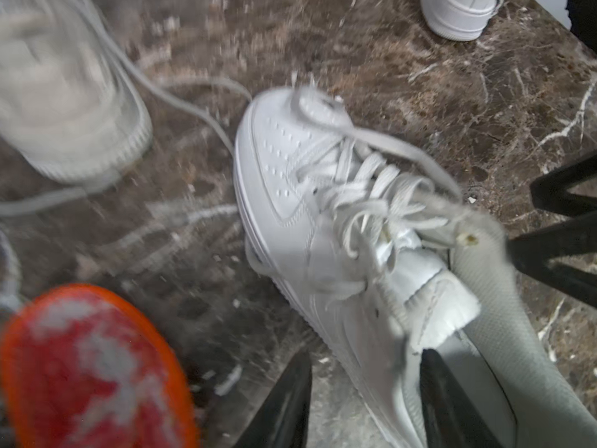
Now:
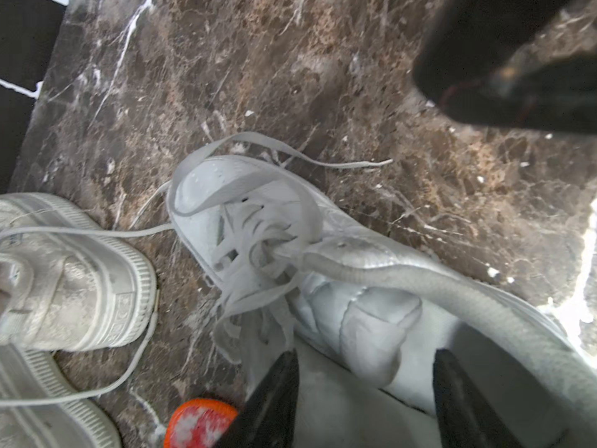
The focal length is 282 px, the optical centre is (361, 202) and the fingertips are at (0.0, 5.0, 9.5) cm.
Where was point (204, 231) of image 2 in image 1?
[294, 145]
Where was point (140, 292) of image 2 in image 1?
[130, 143]
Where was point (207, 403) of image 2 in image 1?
[119, 302]
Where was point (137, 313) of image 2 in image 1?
[108, 159]
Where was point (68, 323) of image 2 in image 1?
[50, 104]
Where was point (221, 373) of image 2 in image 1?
[156, 283]
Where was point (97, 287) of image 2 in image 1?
[106, 102]
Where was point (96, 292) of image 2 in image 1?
[101, 105]
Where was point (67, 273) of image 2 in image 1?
[88, 64]
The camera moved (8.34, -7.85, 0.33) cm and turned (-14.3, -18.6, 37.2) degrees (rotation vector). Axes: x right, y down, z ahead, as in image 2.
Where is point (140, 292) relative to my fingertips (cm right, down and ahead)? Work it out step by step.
In image 1: (130, 143)
Lens distortion: small, but non-square pixels can throw off triangulation
Estimated depth ≈ 24.3 cm
Right of the camera ≈ -19.2 cm
Down from the camera ≈ 7.3 cm
From the fingertips = (right, down, depth) - fingertips = (-19.2, 7.3, 24.3) - (0.0, 5.0, 9.5) = (-19.2, 2.3, 14.8) cm
Would the fingertips close on that exact spot? no
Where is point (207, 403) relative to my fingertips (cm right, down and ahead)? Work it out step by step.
In image 1: (119, 302)
Lens distortion: small, but non-square pixels can throw off triangulation
Estimated depth ≈ 22.4 cm
Right of the camera ≈ -12.3 cm
Down from the camera ≈ 15.0 cm
From the fingertips = (right, down, depth) - fingertips = (-12.3, 15.0, 22.4) - (0.0, 5.0, 9.5) = (-12.3, 10.0, 12.9) cm
Would the fingertips close on that exact spot? no
